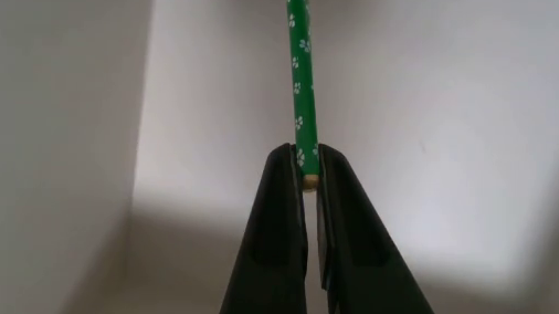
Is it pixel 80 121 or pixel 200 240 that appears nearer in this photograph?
pixel 80 121

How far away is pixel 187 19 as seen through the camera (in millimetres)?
247

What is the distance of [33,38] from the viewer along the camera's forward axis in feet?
0.513

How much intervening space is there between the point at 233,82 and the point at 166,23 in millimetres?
60

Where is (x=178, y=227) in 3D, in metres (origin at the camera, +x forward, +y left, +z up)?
(0.290, 0.082, -0.057)

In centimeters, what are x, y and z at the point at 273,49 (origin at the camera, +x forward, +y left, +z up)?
(25.0, 0.4, 7.4)

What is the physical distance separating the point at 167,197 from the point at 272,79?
0.409 ft

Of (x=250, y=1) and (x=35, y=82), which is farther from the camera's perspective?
(x=250, y=1)

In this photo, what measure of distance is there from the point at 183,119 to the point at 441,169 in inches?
7.61

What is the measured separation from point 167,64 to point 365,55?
0.453 ft

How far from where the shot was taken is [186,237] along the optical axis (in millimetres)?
291

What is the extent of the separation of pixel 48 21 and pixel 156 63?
96mm

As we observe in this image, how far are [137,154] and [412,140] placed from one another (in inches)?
8.14

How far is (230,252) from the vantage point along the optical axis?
29.2 cm

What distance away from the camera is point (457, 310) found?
0.287 meters

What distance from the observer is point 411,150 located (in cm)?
26.1

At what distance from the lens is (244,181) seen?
276mm

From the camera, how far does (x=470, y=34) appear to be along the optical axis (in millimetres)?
236

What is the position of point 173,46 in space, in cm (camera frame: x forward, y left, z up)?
(25.2, 7.4, 7.7)

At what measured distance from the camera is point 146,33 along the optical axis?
24.7 cm
